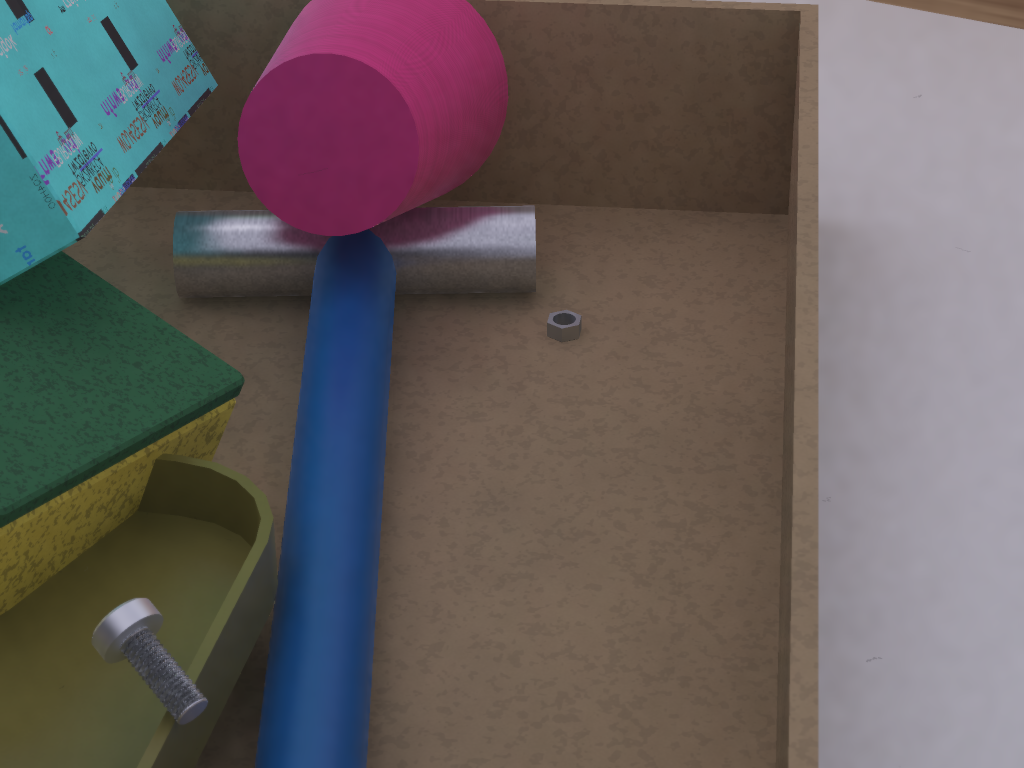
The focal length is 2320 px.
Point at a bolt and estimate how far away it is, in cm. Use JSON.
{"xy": [148, 656], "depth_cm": 48.7}
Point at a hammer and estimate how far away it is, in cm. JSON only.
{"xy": [340, 432], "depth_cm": 60.9}
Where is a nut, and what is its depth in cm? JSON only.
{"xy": [564, 326], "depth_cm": 69.2}
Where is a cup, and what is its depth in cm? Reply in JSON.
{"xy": [372, 111], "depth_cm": 64.8}
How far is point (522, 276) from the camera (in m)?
0.706
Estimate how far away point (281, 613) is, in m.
0.552
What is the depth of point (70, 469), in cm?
53.6
